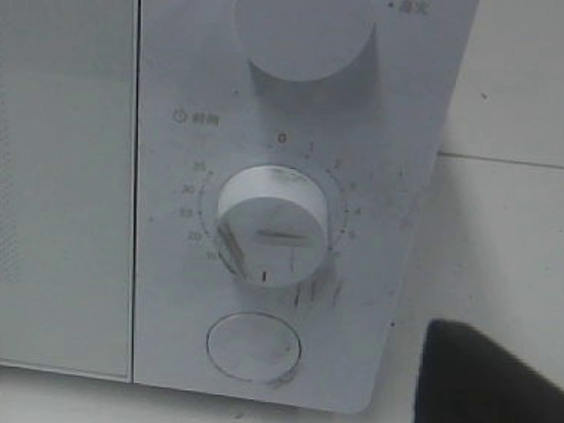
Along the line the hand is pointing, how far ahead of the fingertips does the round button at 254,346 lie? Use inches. Around 5.5 inches
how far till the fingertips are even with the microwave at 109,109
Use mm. Around 129 millimetres
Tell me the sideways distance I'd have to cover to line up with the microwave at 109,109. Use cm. 2.8 centimetres left
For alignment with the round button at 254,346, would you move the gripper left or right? Right
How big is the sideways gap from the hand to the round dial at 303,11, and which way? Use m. 0.027 metres right
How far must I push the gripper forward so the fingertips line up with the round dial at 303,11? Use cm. Around 9.6 centimetres
